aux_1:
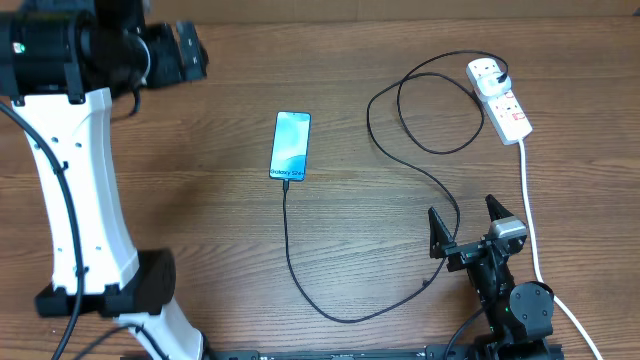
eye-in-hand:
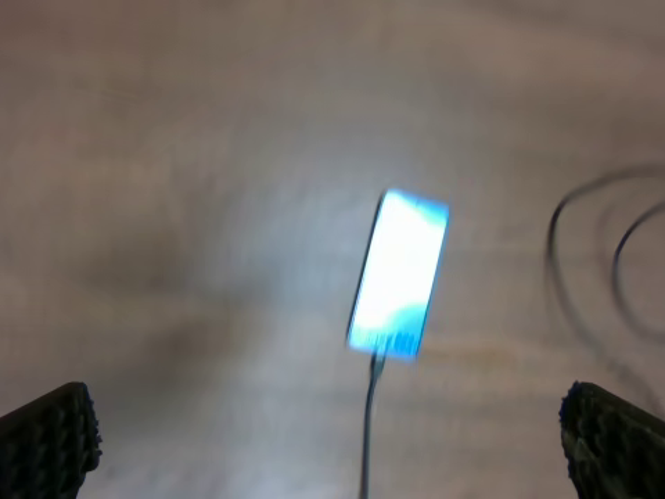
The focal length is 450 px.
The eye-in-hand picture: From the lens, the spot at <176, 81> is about seventeen inches away.
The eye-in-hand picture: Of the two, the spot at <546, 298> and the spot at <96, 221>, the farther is the spot at <546, 298>.
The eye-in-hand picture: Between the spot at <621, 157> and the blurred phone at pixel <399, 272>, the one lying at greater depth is the spot at <621, 157>.
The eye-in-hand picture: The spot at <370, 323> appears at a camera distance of eighteen inches.
